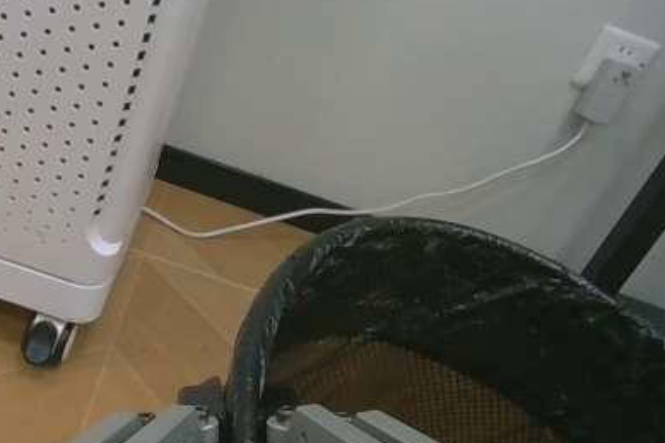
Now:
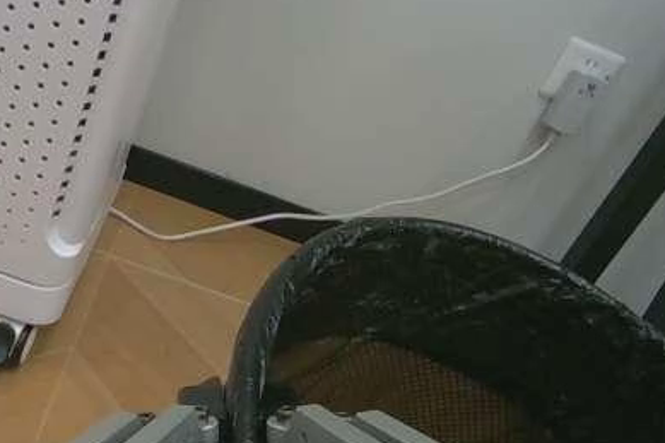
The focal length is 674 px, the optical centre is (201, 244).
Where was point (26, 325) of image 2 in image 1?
[67, 324]
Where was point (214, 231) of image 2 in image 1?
[243, 228]
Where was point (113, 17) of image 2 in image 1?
[152, 18]
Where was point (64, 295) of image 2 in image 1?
[103, 293]
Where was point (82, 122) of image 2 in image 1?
[123, 122]
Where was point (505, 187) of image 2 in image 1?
[537, 178]
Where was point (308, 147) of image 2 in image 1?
[337, 142]
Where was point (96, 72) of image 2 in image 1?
[136, 72]
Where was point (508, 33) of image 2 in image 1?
[539, 22]
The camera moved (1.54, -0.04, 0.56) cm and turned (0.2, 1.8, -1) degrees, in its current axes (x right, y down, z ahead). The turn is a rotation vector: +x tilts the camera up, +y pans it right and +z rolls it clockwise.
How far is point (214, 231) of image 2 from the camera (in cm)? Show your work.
Match in image 1: (243, 228)
Lens distortion: small
With the camera's turn undone = (243, 228) rotated by (-0.2, -1.8, 1) degrees = (222, 231)
Disparity in x = 222 - 214 = 8 px, too small to triangulate
Depth: about 102.5 cm
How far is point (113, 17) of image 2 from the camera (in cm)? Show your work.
Match in image 1: (152, 18)
Lens distortion: small
With the camera's turn undone = (152, 18) rotated by (-0.2, -1.8, 1) degrees = (135, 19)
Disparity in x = 135 - 113 = 22 px
Pixels from centre = 135 - 201 = -66 px
Depth = (focal length * move right - pixels from centre * move ahead) / disparity = (674 * 1.54 - (-66) * 0.56) / 22 = (1037.96 - (-36.96)) / 22 = 1074.92 / 22 = 48.9 cm
